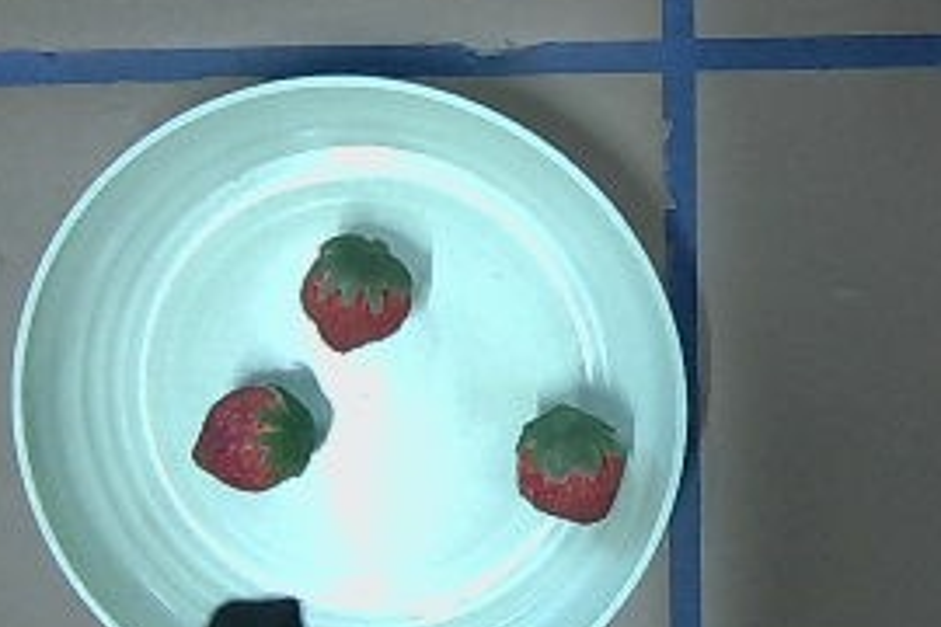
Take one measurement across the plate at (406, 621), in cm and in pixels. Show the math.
Physical span ≈ 20.0 cm
Edge pixels: (31, 280), (668, 518)
Span in pixels = sqrt((668 - 31)^2 + (518 - 280)^2) = 680 px
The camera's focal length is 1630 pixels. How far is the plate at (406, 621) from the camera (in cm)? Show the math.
Distance from the camera = focal length * physical span / span in pixels = 1630 * 20.0 / 680 = 47.9 cm
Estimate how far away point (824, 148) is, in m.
0.492
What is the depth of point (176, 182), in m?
0.480
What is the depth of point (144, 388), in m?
0.495
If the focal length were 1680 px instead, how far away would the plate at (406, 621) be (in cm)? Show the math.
Distance from the camera = focal length * physical span / span in pixels = 1680 * 20.0 / 680 = 49.4 cm
